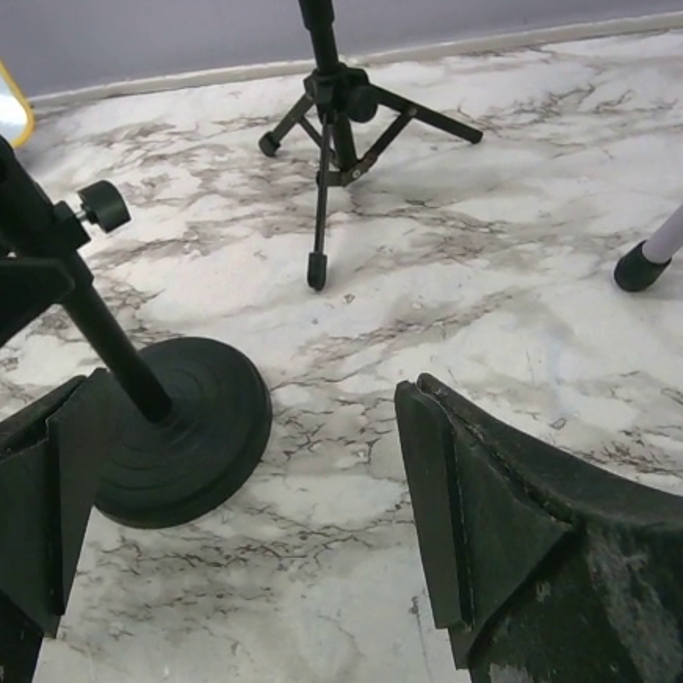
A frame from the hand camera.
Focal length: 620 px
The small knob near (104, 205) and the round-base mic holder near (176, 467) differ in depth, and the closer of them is the small knob.
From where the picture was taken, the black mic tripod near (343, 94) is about 37.5 centimeters away.
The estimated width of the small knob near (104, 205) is 1.7 centimeters.
